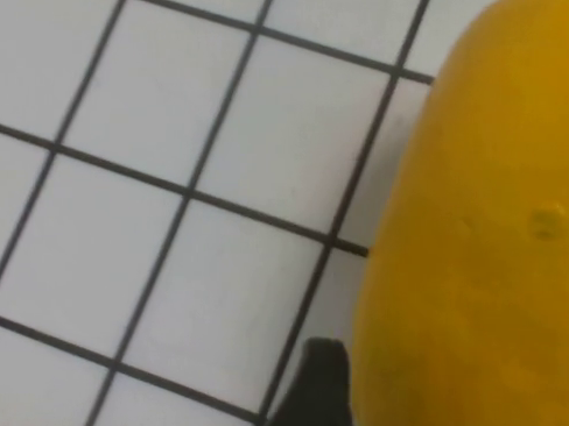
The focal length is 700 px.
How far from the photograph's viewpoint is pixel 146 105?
0.187m

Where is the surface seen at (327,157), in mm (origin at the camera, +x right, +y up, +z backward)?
(11, 14, -178)

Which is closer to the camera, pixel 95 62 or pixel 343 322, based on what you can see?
pixel 343 322

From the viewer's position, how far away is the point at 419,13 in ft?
0.598

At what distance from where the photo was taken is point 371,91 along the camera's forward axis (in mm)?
180

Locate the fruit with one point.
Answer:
(519, 224)

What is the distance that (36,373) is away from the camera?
0.176 metres

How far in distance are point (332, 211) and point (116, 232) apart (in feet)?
0.183

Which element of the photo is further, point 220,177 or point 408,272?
point 220,177

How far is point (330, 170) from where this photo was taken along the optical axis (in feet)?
0.581

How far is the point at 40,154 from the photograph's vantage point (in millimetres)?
188

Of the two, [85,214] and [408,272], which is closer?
[408,272]

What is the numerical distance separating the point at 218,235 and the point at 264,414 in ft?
0.150

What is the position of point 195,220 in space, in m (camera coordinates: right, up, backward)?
(-0.023, -0.002, -0.179)

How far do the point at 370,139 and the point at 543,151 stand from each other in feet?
0.265

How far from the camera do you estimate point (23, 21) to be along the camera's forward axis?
0.196 m

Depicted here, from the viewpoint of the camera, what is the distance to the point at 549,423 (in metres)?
0.095

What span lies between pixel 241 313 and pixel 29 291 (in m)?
0.055
